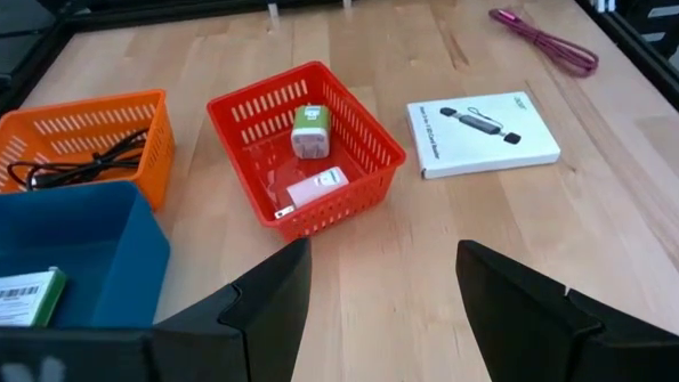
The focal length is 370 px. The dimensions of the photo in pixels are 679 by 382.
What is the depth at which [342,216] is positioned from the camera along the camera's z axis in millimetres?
294

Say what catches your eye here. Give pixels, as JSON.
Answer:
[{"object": "small red plastic mesh basket", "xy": [356, 128]}, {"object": "black cable", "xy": [77, 165]}, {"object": "orange mesh basket", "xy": [145, 144]}]

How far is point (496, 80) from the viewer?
39.9 cm

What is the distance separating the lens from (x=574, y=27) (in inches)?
17.63

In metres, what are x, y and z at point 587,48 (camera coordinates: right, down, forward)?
(0.286, -0.165, 0.421)

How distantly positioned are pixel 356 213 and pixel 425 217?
0.183 feet

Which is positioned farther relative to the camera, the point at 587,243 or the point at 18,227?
the point at 18,227

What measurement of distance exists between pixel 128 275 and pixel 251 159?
15.6 centimetres

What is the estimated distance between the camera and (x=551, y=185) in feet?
1.006

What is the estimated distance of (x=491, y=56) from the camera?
42.7 centimetres

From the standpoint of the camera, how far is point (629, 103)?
1.178ft

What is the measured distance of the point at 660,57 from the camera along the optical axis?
0.394 m

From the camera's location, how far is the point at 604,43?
16.64 inches

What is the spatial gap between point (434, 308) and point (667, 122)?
0.294 meters

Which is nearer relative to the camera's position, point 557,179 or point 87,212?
point 87,212

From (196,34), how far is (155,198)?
12.20 inches

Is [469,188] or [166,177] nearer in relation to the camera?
[469,188]

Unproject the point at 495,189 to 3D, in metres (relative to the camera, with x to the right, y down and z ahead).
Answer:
(0.132, -0.001, 0.309)
